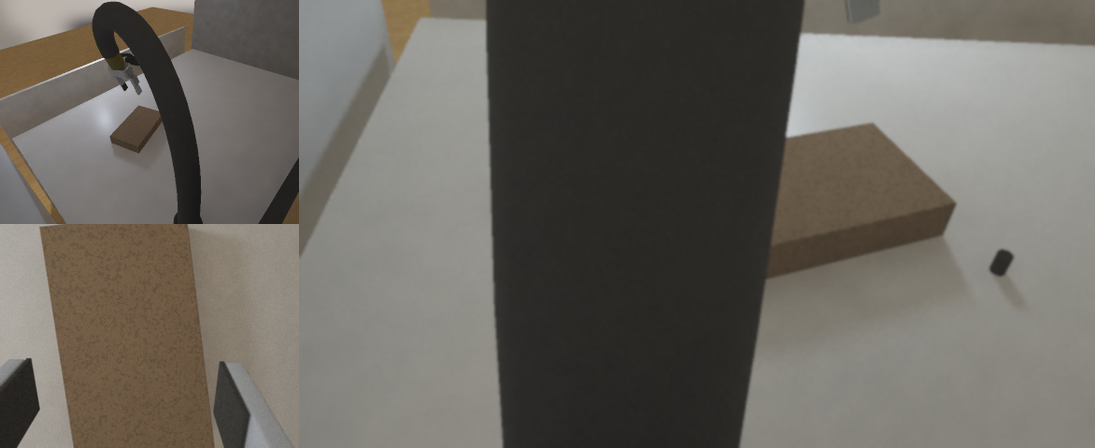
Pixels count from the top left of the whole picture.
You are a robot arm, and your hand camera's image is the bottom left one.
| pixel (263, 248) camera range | 13.4 inches. |
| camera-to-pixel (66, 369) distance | 11.2 inches. |
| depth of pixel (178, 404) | 11.7 inches. |
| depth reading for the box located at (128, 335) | 11.4 inches. |
